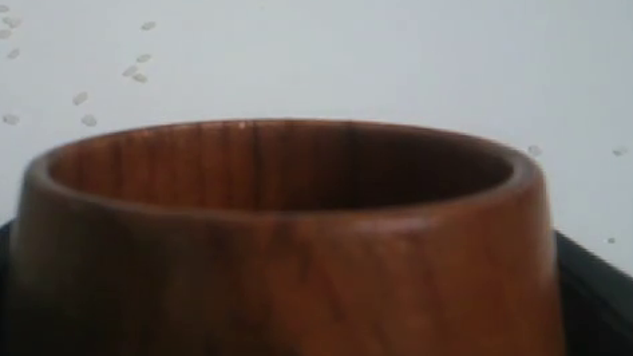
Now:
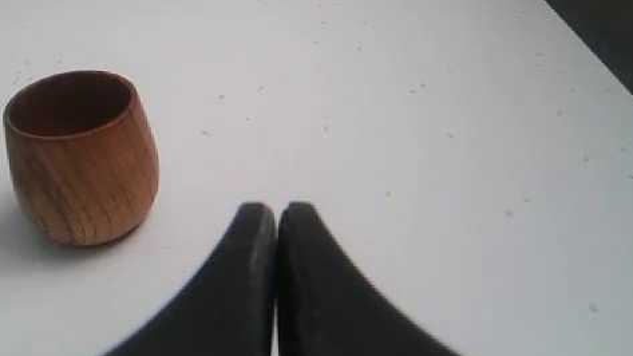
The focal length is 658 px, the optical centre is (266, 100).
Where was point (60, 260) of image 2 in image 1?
out of view
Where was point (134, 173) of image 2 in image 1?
out of view
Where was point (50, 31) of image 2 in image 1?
out of view
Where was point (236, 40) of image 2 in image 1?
[536, 14]
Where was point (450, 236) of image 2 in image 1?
out of view
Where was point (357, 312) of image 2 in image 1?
on the gripper
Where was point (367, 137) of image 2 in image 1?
out of view
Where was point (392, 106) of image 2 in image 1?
out of view
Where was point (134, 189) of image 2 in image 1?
out of view
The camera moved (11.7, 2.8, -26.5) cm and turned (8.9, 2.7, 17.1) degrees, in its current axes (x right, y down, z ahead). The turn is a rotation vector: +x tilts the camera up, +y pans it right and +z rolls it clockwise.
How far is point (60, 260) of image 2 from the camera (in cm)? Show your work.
Same point in image 1: out of view, so can't triangulate
Estimated depth ≈ 35.4 cm
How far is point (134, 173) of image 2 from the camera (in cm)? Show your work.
Same point in image 1: out of view, so can't triangulate
Estimated depth ≈ 34.3 cm
